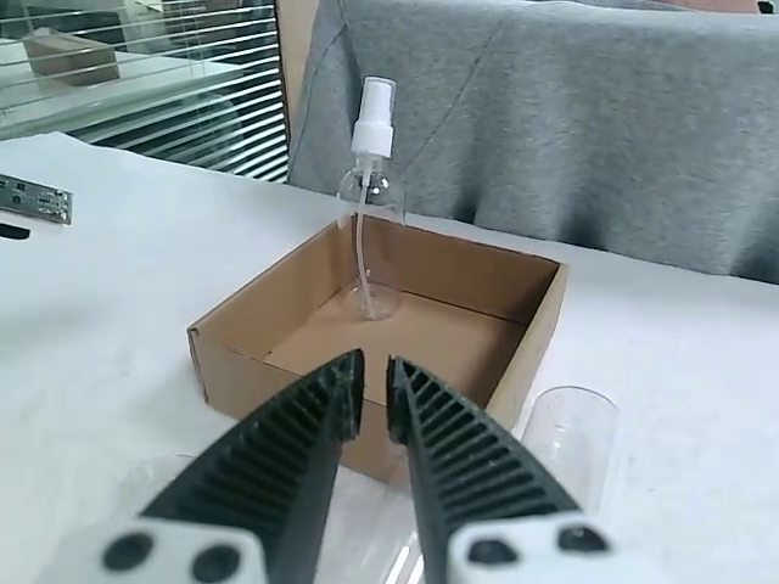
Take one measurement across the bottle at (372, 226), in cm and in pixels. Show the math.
Real size: about 14.7 cm
Opposite edges: (363, 87), (378, 319)
Size in pixels = sqrt((378 - 363)^2 + (319 - 87)^2) = 232 px
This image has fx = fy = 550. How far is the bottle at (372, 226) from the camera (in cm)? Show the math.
Depth = focal length * real size / size in pixels = 550 * 14.7 / 232 = 34.8 cm
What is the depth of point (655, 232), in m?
0.443
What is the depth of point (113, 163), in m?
0.600
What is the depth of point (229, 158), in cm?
108.9
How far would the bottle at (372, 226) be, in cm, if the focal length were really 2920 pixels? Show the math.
Depth = focal length * real size / size in pixels = 2920 * 14.7 / 232 = 185.0 cm
